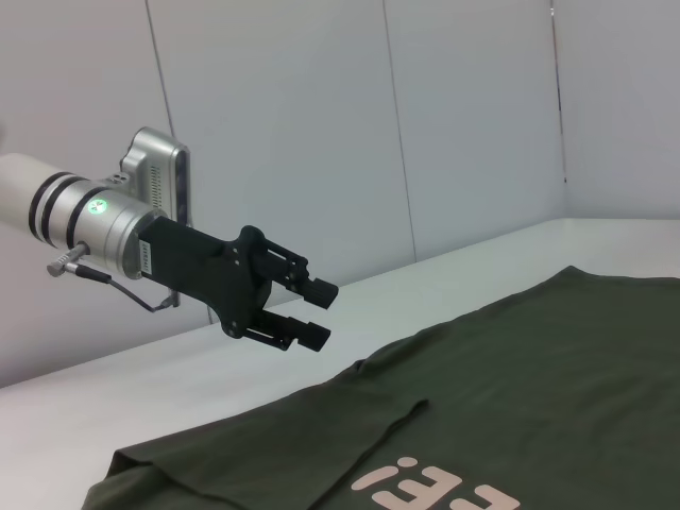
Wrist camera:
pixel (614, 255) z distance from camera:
93.7 cm
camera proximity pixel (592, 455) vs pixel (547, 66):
pixel (592, 455)
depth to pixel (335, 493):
41.9 cm
